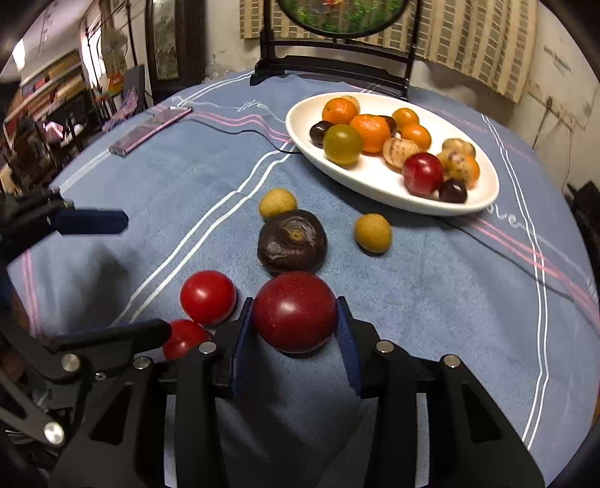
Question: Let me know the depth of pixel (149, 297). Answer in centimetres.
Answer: Roughly 13.3 centimetres.

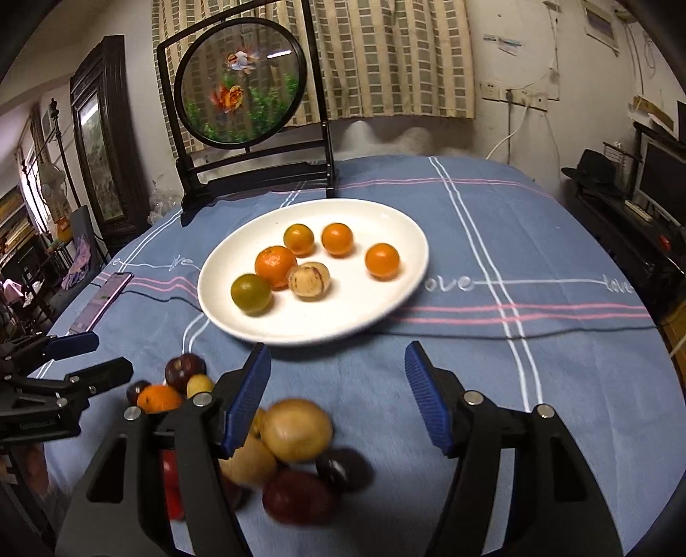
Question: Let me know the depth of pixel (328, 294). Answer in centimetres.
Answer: Roughly 25.9 centimetres.

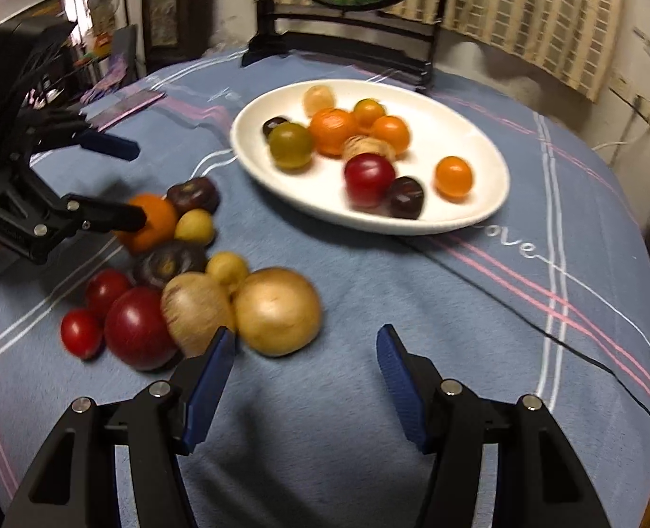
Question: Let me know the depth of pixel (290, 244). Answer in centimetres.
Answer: Roughly 19.0 centimetres.

